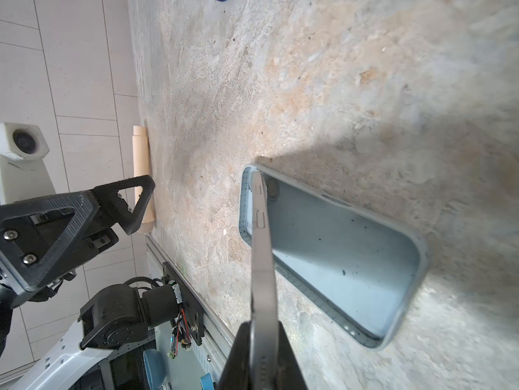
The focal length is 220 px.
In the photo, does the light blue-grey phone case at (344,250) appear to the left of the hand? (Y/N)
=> N
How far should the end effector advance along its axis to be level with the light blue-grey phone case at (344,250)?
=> 5.4 centimetres
